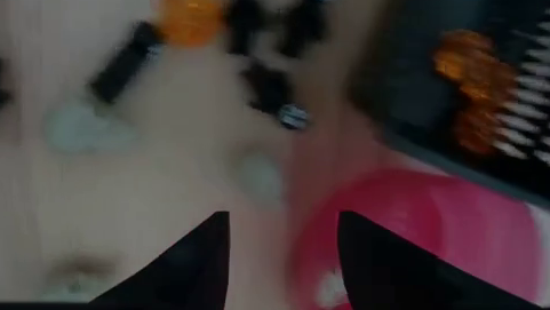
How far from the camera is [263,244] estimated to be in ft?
0.601

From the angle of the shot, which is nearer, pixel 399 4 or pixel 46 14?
pixel 46 14

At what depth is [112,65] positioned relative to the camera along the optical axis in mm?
135

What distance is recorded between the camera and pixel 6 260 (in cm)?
14.6

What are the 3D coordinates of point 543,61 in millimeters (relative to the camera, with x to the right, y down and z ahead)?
(129, -45, 189)

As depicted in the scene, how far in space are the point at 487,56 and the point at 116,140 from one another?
0.177 meters

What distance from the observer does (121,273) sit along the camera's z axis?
6.44 inches

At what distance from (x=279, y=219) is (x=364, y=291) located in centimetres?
9.7

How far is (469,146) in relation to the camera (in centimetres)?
18.6

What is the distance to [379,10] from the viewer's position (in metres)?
0.174

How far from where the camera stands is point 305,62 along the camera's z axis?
6.62 inches

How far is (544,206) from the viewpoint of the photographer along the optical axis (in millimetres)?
159

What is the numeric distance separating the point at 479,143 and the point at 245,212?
0.386 ft

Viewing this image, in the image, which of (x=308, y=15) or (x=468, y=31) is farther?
(x=468, y=31)

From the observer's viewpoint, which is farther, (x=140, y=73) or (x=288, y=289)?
(x=288, y=289)

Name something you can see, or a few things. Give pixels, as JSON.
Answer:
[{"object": "round pink bowl", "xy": [427, 246]}]

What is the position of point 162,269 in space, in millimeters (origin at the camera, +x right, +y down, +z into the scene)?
(-21, 22, 68)

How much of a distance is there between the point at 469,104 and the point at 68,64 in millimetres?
183
